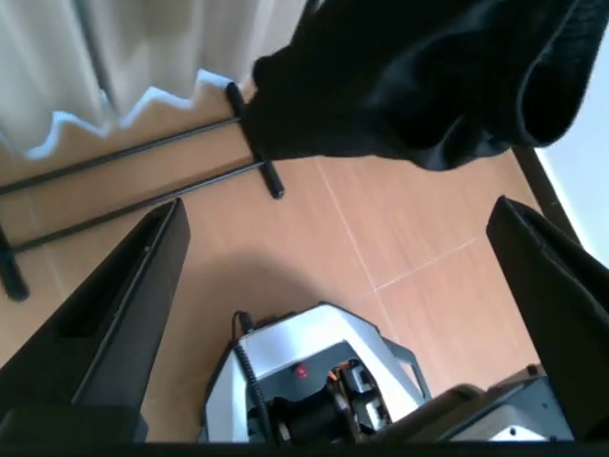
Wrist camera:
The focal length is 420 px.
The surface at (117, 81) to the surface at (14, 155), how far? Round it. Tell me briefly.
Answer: Close to 0.39 m.
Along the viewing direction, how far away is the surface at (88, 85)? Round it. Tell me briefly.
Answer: I'd say 1.01 m.
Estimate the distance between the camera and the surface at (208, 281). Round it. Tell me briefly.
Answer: The surface at (208, 281) sits about 1.22 m away.
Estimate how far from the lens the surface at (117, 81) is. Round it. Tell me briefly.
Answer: Looks like 1.04 m.
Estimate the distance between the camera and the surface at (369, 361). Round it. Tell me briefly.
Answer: Roughly 1.03 m from the viewpoint.
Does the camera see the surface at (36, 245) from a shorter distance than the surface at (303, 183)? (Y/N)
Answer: Y
